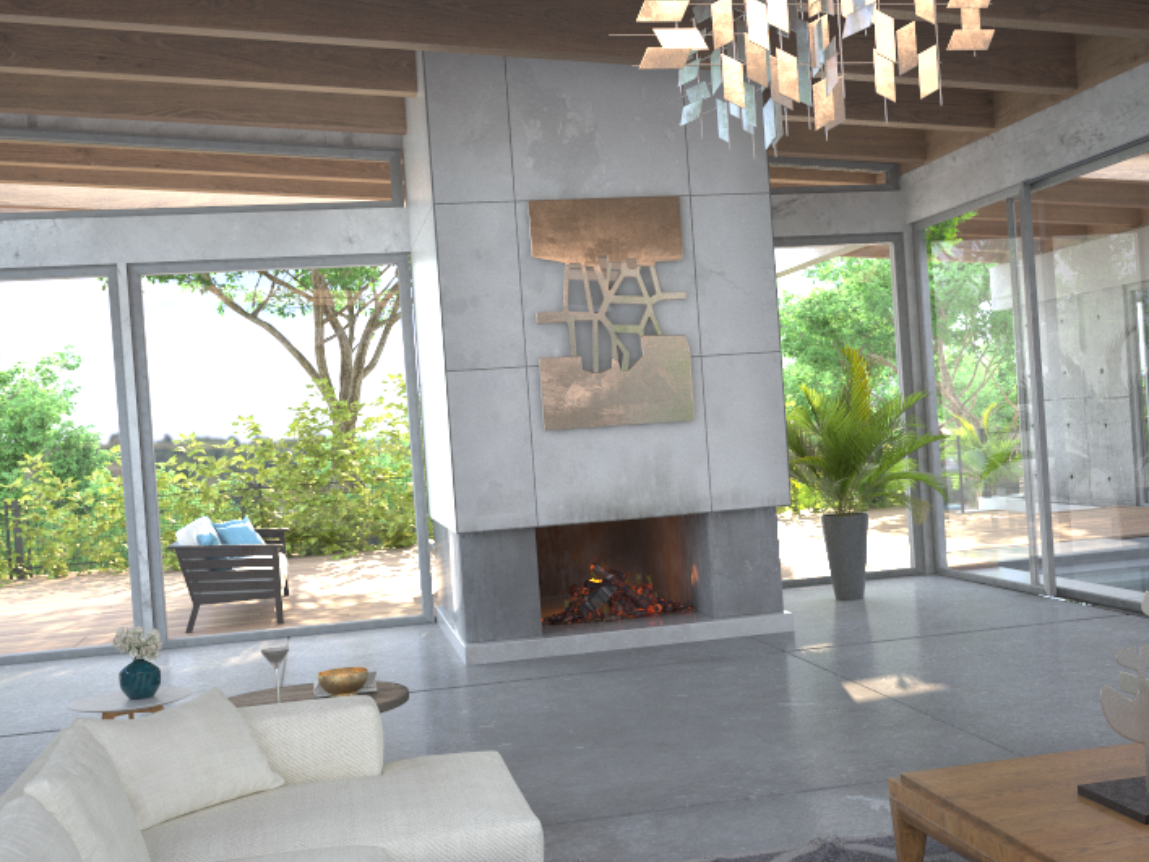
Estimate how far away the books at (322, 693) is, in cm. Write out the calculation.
Endpoints: (312, 690), (376, 685)
Real size ≈ 23.6 cm
Apparent size = √((376 - 312)² + (690 - 685)²) = 64 px
Focal length ≈ 1440 px
Distance from the camera = focal length × real size / apparent size = 1440 × 23.6 / 64 = 531.0 cm
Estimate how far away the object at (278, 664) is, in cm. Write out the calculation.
Endpoints: (270, 646), (281, 701)
Real size ≈ 19.1 cm
Apparent size = √((281 - 270)² + (701 - 646)²) = 56 px
Distance from the camera = focal length × real size / apparent size = 1440 × 19.1 / 56 = 491.1 cm
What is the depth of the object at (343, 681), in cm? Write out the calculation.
Endpoints: (318, 684), (368, 678)
Real size ≈ 17.7 cm
Apparent size = √((368 - 318)² + (684 - 678)²) = 50 px
Distance from the camera = focal length × real size / apparent size = 1440 × 17.7 / 50 = 509.8 cm
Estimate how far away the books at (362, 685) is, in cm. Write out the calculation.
Endpoints: (314, 683), (377, 680)
Real size ≈ 22.9 cm
Apparent size = √((377 - 314)² + (683 - 680)²) = 63 px
Distance from the camera = focal length × real size / apparent size = 1440 × 22.9 / 63 = 523.4 cm
